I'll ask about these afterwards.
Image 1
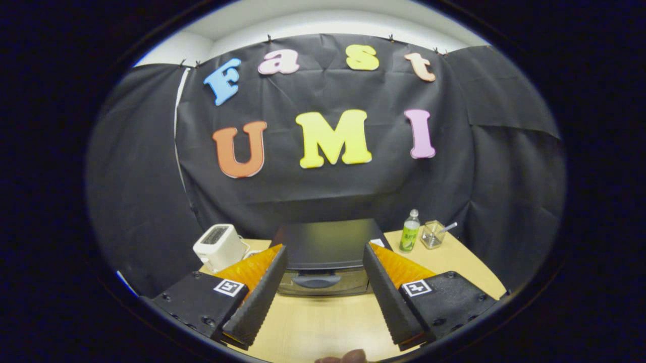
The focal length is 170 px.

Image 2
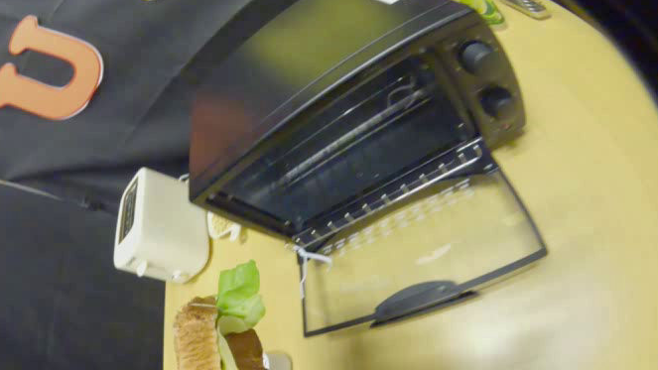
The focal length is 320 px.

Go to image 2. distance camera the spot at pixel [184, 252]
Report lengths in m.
0.517

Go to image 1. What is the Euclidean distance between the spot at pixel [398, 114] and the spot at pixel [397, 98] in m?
0.120

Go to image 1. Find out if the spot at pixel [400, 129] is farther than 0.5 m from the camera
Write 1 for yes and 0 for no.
1

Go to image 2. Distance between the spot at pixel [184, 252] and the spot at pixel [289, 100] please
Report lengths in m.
0.395

